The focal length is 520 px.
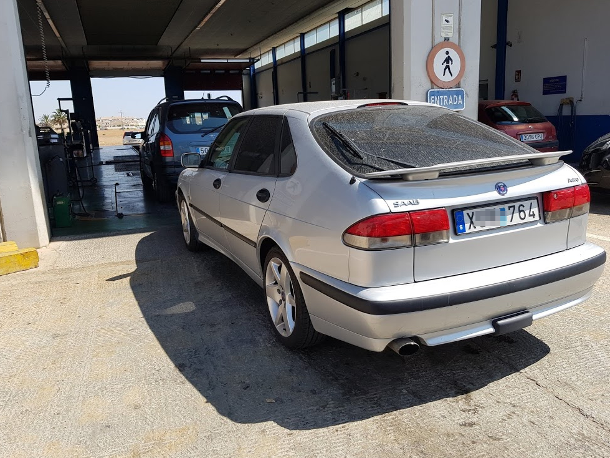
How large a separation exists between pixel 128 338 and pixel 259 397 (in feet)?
4.31

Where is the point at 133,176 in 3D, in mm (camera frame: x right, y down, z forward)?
(-4766, -1449, 14606)

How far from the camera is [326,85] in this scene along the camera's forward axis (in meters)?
26.6

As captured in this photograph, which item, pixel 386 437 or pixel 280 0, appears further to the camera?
pixel 280 0

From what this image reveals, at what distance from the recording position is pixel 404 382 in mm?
2945

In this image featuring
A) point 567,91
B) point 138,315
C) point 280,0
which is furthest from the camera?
point 280,0

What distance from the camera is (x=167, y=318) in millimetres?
4041

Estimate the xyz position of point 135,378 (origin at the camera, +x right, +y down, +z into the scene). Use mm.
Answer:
(-1004, 884, 3124)

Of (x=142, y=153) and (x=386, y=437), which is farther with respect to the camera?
(x=142, y=153)

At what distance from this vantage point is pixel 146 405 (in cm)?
283

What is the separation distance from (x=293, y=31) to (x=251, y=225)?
2220cm

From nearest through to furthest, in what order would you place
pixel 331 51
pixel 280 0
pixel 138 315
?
1. pixel 138 315
2. pixel 280 0
3. pixel 331 51

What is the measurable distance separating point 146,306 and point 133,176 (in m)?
11.3

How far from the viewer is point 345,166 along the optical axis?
2.81 metres

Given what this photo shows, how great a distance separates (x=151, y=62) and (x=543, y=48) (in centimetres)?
2221

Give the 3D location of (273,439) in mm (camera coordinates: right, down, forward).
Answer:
(-147, 994, 2484)

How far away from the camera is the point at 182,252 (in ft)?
19.5

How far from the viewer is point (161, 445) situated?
8.12 ft

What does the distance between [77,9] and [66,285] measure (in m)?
15.1

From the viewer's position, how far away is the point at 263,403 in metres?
2.80

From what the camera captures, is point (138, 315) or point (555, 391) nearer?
point (555, 391)

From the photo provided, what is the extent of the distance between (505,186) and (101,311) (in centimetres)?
322

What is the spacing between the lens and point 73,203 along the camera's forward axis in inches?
379
